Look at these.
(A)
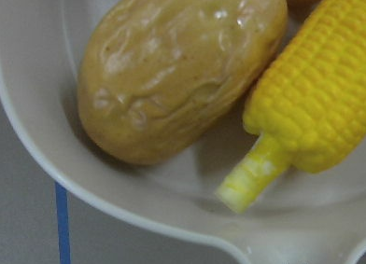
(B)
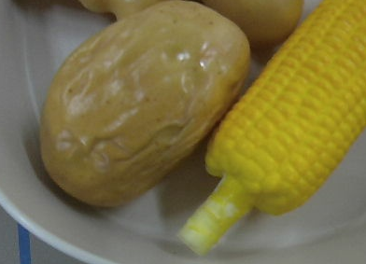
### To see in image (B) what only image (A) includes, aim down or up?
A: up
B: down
B

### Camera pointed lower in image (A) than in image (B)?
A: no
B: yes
B

